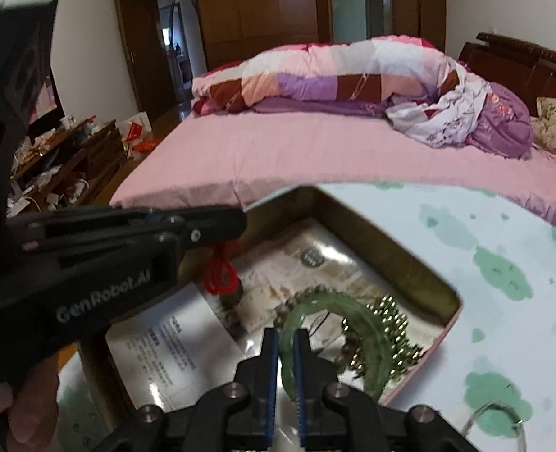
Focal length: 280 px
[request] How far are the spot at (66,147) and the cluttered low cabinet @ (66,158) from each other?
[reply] Straight line: 3.5 in.
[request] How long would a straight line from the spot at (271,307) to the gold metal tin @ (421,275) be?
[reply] approx 4.1 in
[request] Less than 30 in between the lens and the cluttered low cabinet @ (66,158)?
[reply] Nope.
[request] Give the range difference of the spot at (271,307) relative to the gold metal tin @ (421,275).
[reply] That's about 1.1 in.
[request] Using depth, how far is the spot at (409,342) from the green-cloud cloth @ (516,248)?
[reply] Looks like 6.7 in.
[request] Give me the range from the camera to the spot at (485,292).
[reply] That's 6.9 in.
